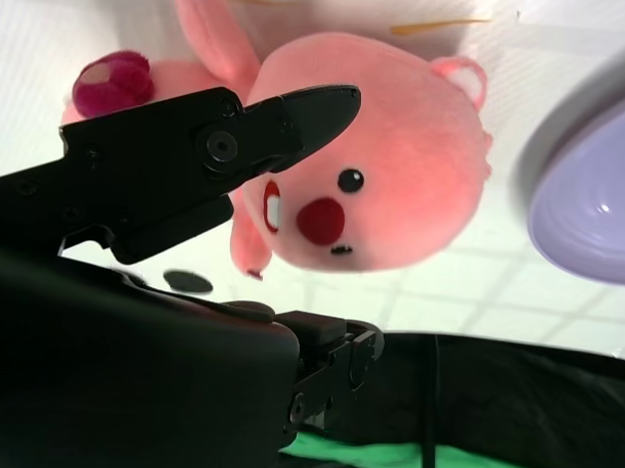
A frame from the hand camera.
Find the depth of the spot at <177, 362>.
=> about 6.5 cm
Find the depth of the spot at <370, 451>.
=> about 74.4 cm
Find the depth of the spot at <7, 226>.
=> about 6.1 cm
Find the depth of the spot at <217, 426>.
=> about 7.3 cm
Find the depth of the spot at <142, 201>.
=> about 7.4 cm
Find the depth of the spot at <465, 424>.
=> about 73.3 cm
